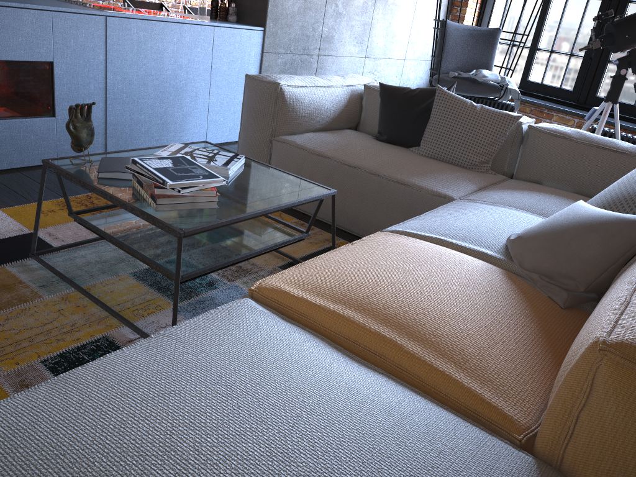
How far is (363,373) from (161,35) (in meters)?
2.89

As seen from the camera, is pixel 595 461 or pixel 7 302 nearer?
pixel 595 461

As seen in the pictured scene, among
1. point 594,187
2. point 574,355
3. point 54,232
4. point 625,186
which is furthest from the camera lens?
point 594,187

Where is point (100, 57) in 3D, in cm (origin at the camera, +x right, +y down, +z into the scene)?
(-123, -104, 311)

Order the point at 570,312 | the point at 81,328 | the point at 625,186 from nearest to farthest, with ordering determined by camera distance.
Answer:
the point at 570,312 → the point at 81,328 → the point at 625,186

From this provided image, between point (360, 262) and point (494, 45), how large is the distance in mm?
3498

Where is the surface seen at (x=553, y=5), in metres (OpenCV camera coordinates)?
(16.33, -16.41, 38.26)

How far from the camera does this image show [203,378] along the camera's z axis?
1.03 metres

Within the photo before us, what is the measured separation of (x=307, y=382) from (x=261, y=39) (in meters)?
3.47

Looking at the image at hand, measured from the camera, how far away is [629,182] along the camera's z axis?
191cm

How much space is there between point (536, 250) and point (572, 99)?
4.33m

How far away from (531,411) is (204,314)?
756 millimetres

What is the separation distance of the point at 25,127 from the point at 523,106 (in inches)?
177

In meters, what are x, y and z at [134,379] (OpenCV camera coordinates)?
(-0.34, 0.25, 1.02)

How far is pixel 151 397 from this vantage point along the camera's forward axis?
0.96 metres

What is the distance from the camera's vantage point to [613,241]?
1534 millimetres

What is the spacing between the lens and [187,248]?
1963mm

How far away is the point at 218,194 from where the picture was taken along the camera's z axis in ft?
5.80

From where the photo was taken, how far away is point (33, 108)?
293 centimetres

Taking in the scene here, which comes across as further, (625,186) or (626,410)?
(625,186)

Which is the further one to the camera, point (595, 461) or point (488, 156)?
point (488, 156)

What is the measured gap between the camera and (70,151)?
3.17 m

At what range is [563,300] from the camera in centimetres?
155
